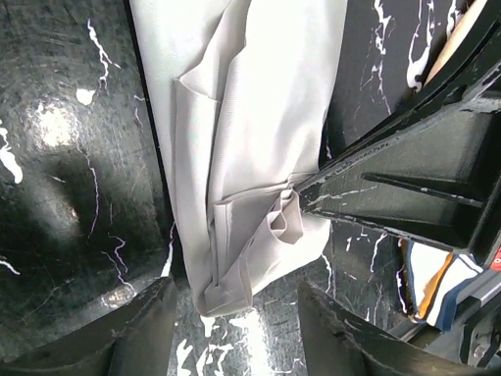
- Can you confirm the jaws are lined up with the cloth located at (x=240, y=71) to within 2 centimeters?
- no
